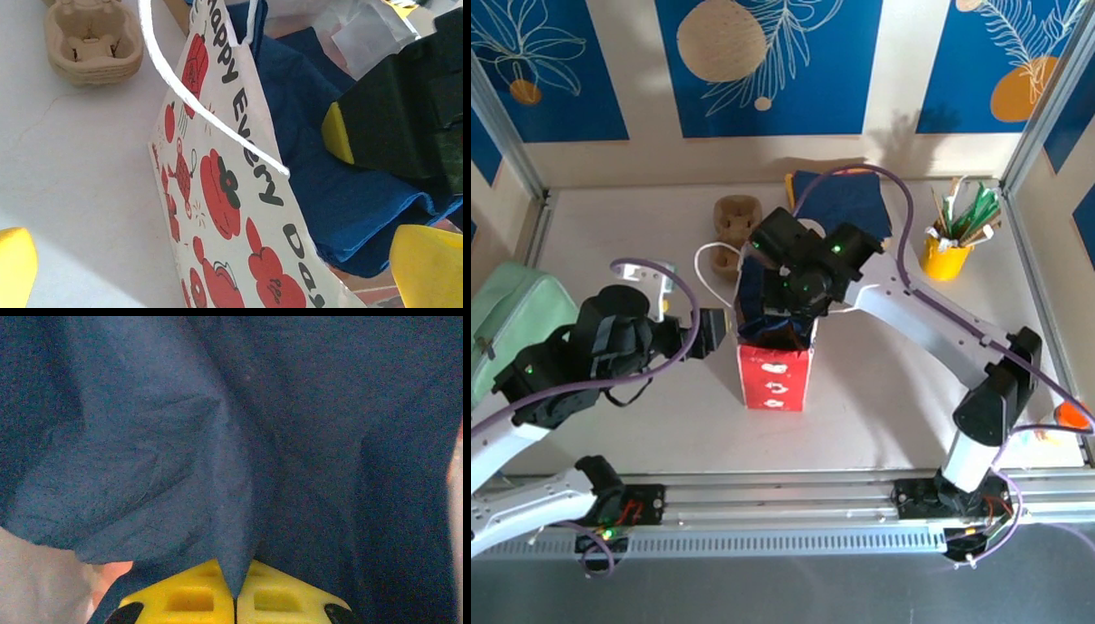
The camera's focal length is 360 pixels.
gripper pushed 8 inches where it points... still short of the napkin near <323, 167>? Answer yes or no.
no

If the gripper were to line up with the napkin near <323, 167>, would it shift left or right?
right

